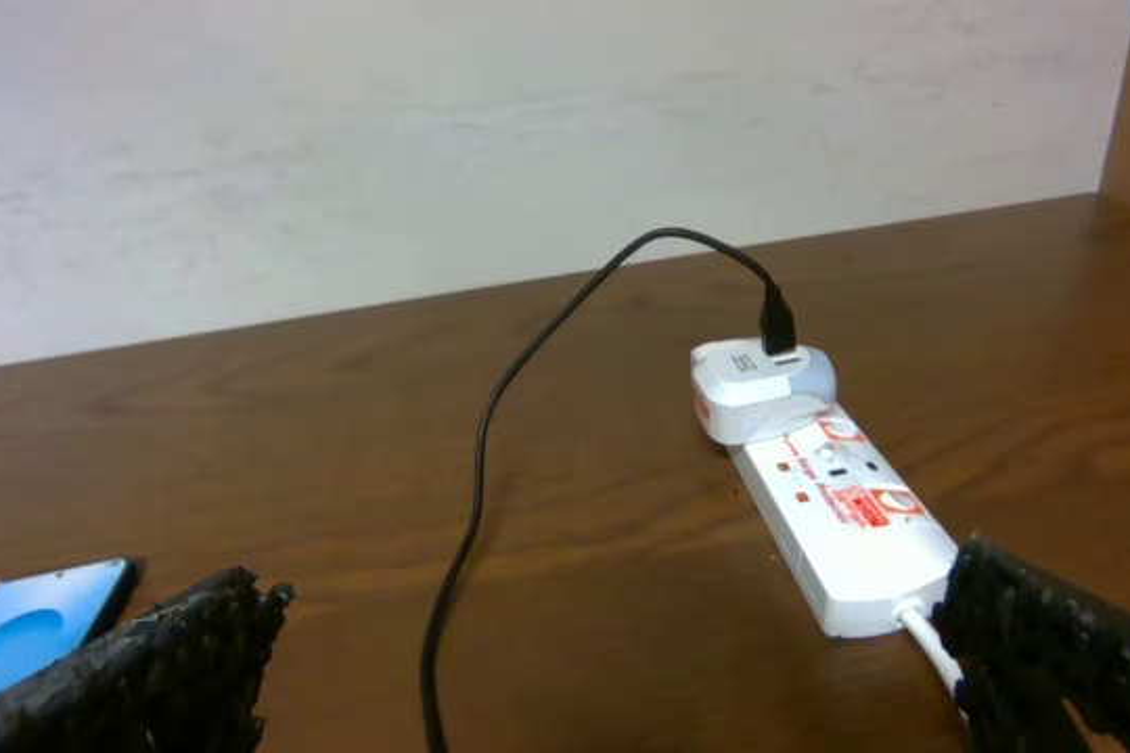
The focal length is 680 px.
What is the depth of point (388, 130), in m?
0.55
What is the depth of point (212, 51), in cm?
50.1
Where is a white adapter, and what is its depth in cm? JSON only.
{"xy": [867, 546], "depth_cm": 27.9}
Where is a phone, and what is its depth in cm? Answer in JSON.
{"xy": [42, 613], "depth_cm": 32.7}
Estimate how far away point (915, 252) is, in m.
0.58
